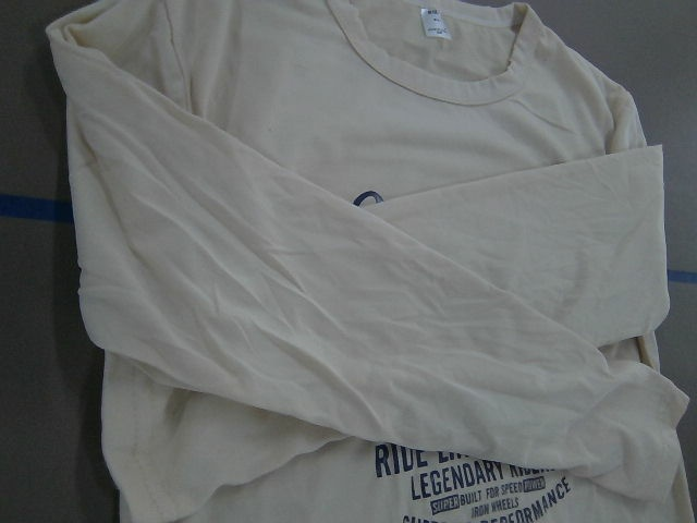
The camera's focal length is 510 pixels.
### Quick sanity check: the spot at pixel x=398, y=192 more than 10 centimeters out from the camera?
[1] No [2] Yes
2

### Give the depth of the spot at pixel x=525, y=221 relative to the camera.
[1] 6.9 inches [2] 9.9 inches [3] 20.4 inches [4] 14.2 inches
4

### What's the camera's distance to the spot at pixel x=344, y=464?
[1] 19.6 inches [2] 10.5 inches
2

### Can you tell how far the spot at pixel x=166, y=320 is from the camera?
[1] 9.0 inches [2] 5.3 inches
1

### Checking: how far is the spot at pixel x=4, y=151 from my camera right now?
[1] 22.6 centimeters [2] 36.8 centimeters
1

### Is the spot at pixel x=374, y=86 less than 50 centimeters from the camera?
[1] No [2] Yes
2

